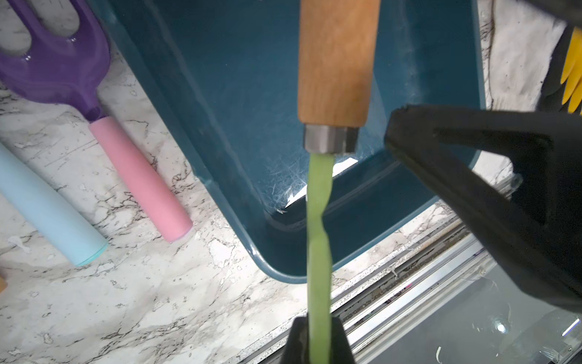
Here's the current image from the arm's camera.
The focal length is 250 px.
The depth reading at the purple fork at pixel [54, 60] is 18.5 cm.
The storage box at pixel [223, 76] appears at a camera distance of 21.7 cm.
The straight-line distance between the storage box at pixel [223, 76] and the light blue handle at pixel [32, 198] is 15.9 cm.
